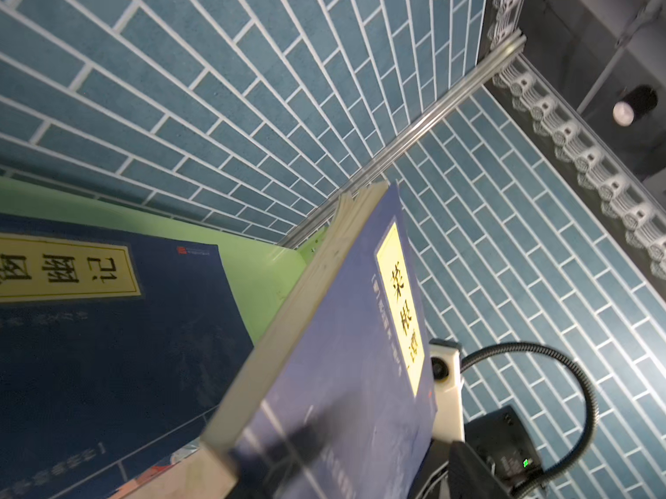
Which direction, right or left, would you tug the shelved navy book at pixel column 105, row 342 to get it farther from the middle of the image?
left
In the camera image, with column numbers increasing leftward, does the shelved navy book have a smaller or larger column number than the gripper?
larger
